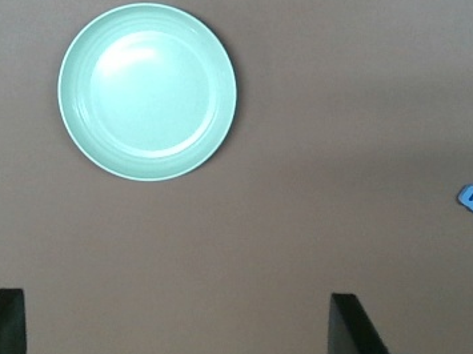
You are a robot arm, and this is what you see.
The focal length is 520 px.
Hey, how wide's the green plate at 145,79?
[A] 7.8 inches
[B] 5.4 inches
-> A
